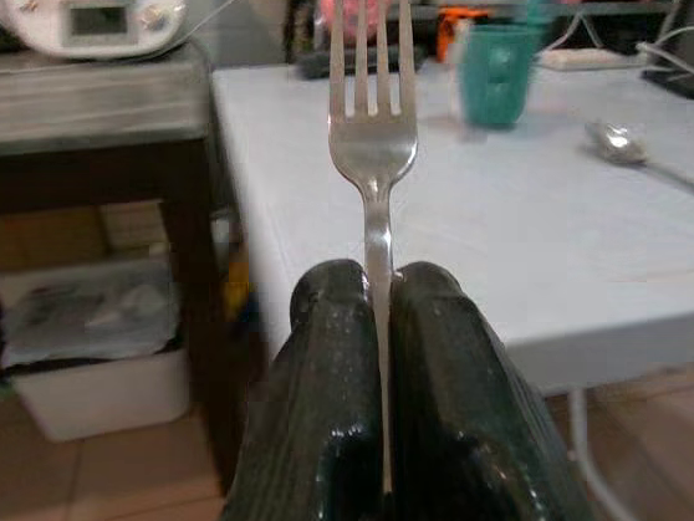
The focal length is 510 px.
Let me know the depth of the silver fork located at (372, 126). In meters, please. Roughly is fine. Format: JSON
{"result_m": 0.13}

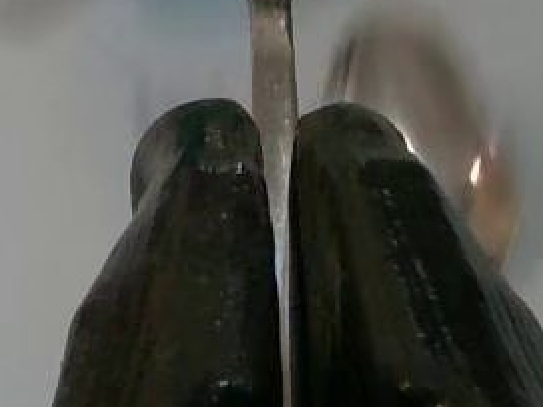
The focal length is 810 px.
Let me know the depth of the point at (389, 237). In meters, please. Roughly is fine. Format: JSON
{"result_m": 0.07}

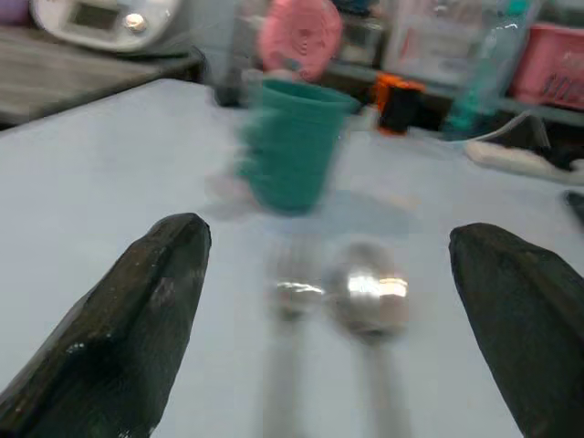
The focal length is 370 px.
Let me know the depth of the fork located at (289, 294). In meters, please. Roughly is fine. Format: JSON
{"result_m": 0.22}

